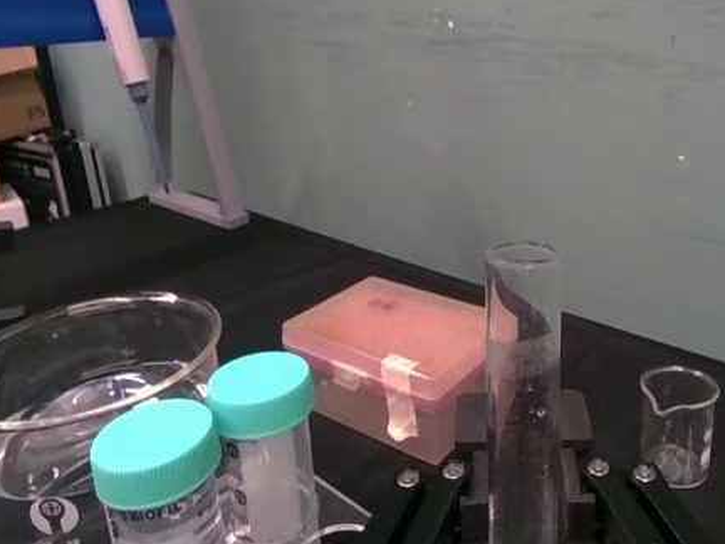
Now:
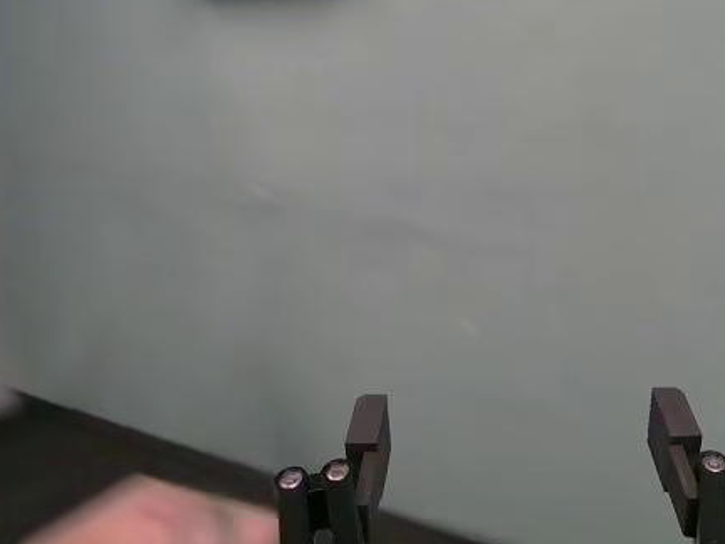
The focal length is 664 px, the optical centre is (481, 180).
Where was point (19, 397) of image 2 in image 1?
[251, 215]
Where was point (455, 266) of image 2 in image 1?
[663, 89]
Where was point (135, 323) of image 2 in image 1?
[339, 162]
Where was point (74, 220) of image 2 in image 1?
[278, 67]
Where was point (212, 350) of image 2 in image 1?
[411, 185]
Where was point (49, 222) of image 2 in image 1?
[257, 70]
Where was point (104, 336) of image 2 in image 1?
[314, 175]
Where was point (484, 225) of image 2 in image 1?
[697, 42]
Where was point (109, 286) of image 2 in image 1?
[314, 127]
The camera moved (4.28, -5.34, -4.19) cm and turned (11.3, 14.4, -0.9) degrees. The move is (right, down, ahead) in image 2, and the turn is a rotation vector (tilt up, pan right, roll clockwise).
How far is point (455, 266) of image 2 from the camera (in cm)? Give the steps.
Match in image 1: (663, 89)
Lens distortion: small
With the camera's turn undone = (663, 89) rotated by (-11.3, -14.4, 0.9) degrees = (491, 224)
Parallax in y = 224 - 266 = -42 px
Pixels from centre = 224 - 180 = 44 px
Depth = (focal length * move down - pixels from centre * move ahead) / parallax = (664 * (-5.34) - 44 * (-4.19)) / (-42) = (-3545.76 - (-184.36)) / (-42) = -3361.4 / (-42) = 80.0 cm
